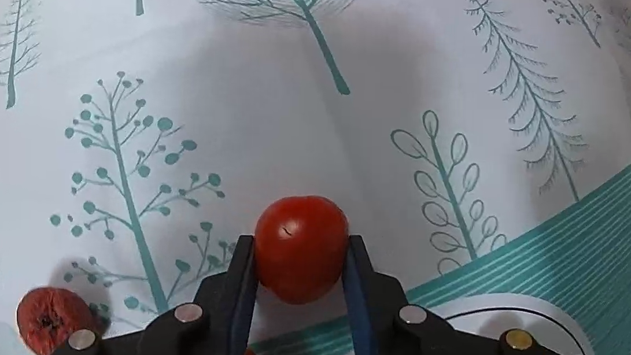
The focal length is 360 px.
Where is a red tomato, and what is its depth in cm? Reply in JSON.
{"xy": [301, 234], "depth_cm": 10.3}
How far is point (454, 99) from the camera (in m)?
0.156
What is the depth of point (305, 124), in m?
0.146
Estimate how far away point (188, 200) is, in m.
0.132
